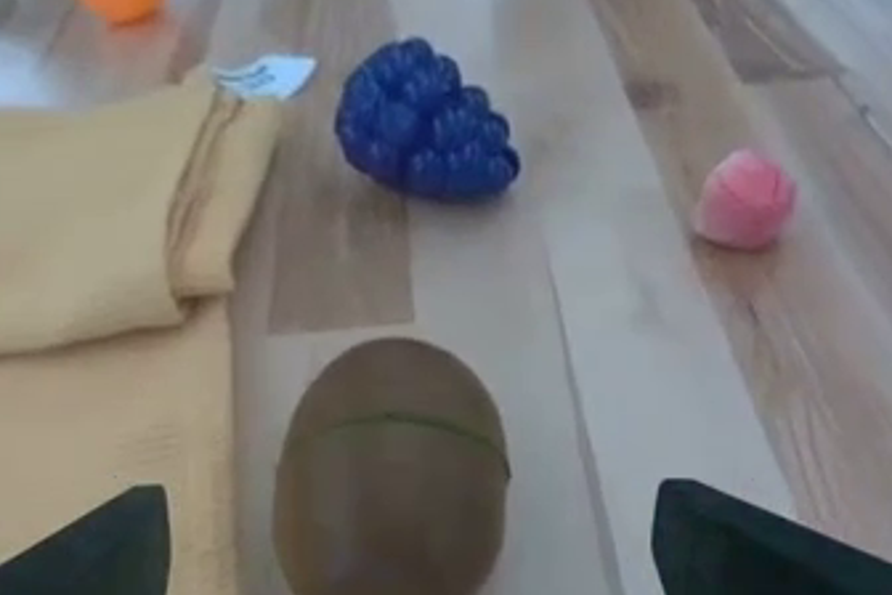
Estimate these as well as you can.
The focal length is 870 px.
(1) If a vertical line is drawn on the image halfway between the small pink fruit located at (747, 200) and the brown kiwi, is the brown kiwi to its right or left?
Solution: left
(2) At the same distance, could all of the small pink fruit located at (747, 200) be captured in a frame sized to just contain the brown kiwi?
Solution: yes
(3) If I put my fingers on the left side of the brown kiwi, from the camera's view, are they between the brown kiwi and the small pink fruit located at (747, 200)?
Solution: no
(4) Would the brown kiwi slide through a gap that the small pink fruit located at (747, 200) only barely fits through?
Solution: no
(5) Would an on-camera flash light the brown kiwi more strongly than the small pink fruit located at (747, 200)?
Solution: yes
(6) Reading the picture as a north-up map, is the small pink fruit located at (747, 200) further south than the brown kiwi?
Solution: no
